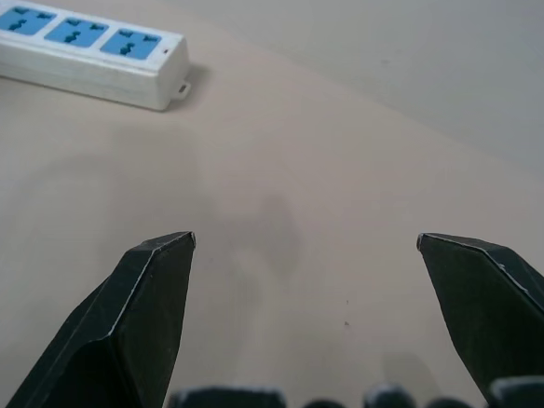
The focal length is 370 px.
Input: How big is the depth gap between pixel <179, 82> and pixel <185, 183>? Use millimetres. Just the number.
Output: 51
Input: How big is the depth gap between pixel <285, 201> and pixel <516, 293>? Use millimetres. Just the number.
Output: 172
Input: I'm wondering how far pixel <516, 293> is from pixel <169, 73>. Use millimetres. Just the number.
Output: 260
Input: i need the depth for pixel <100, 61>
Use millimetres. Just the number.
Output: 252
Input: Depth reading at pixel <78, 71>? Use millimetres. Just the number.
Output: 259
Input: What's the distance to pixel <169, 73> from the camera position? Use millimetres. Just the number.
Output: 268
